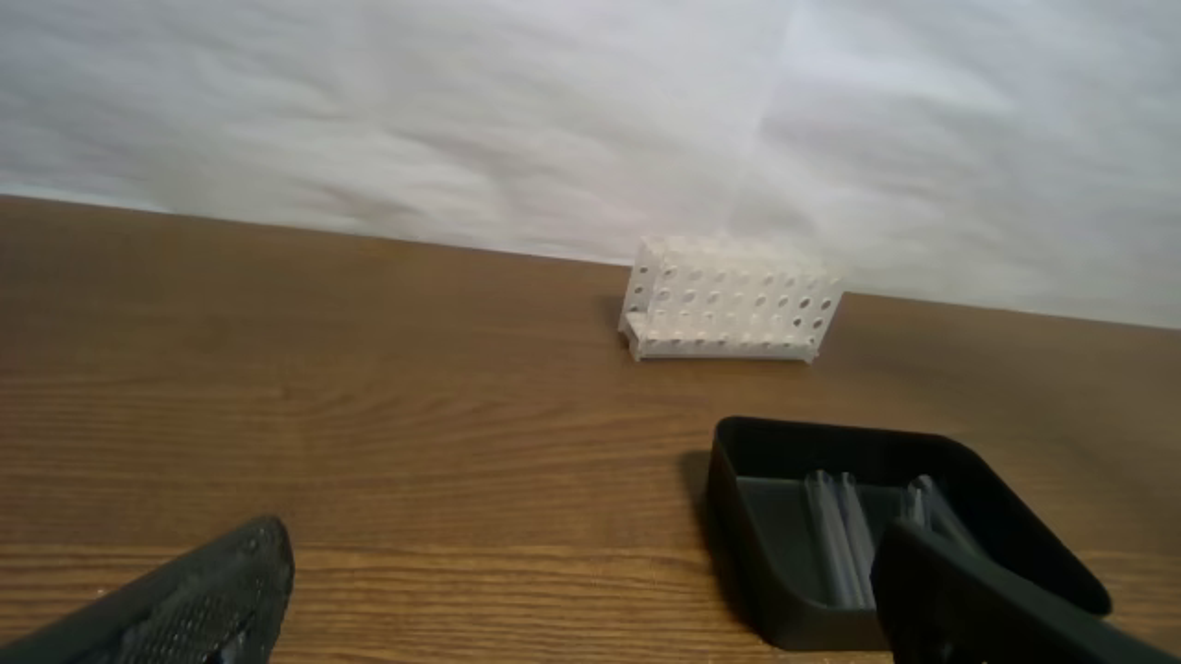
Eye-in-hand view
What gripper opening do I need for the rack at 729,299?
=> roughly 9.9 centimetres
Find the distance between the tray at 757,537 and the rack at 729,299.
=> That's roughly 23.5 centimetres.
Which is at a greater distance from the camera, the rack at 729,299 or the tray at 757,537?
=> the rack
What's the end-to-end length of the rack at 729,299?
=> Approximately 18.3 centimetres.
